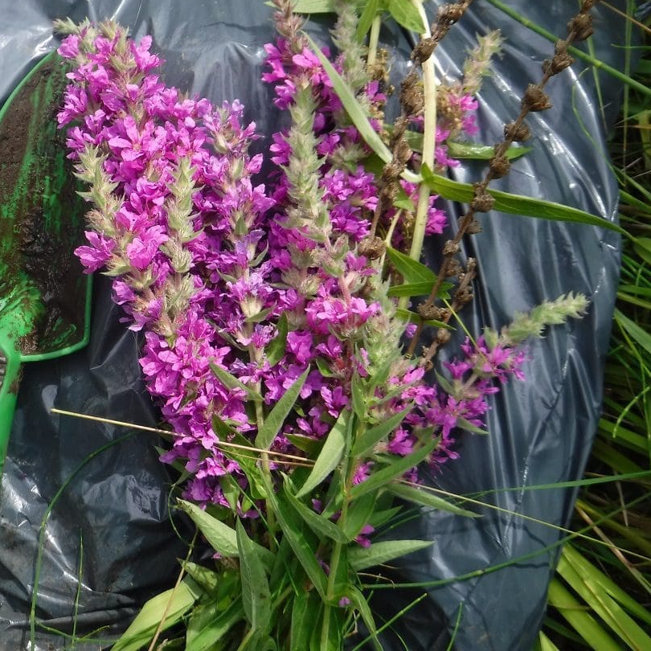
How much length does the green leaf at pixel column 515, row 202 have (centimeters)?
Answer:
10.2 centimetres.
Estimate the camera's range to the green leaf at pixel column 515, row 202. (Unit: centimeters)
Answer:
54.7 centimetres.
